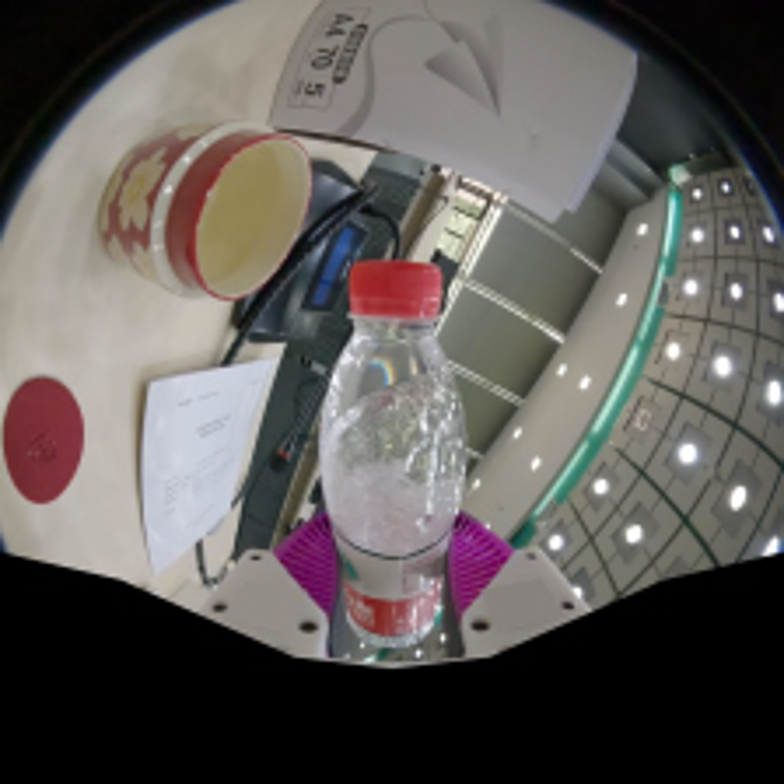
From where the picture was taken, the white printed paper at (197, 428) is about 264 mm away.
